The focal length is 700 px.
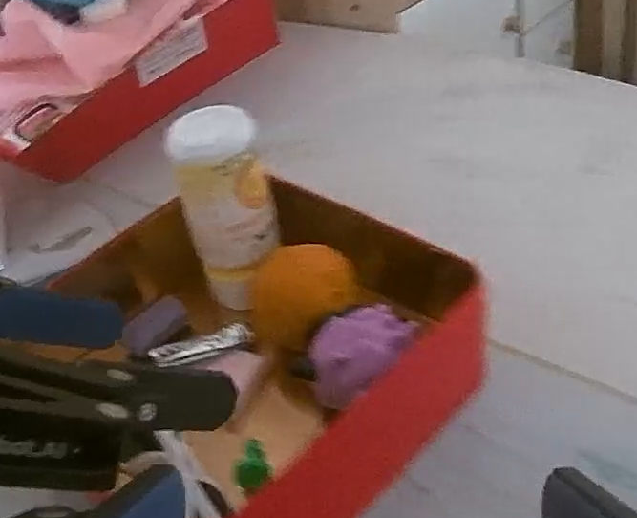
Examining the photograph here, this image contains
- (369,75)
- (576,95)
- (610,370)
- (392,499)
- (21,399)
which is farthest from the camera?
(369,75)

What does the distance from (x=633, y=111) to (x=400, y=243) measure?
0.941 feet

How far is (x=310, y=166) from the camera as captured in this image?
0.52 meters

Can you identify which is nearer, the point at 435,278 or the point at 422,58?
the point at 435,278

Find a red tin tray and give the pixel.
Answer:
(383, 426)

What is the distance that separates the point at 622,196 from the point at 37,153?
17.68 inches

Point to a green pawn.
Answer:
(250,469)

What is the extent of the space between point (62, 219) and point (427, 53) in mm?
351

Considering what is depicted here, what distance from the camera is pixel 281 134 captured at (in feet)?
1.83

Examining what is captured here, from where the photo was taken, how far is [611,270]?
38.1cm

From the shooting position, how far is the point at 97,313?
0.813 feet

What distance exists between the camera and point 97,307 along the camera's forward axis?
248mm

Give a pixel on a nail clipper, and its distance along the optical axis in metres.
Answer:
(201, 343), 0.360 metres

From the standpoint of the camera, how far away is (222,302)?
39.5cm

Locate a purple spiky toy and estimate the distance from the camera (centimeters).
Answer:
[358,347], 29.7 centimeters

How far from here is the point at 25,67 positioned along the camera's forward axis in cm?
45.2

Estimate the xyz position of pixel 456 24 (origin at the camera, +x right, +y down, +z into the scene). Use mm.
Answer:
(156, -274, 786)

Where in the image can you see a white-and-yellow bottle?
(225, 204)

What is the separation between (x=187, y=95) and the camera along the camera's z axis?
25.04 inches

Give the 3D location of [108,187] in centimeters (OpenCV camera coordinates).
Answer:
(-16.6, -5.7, 54.4)

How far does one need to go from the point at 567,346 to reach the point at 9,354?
275 mm

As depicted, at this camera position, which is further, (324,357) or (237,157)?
(237,157)
